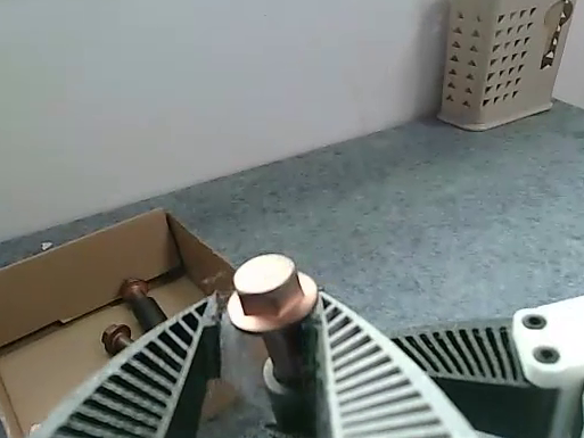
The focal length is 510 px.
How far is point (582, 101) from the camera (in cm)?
78.3
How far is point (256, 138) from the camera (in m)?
0.562
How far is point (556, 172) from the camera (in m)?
0.522
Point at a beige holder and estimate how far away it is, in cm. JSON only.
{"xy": [506, 54], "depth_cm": 57.9}
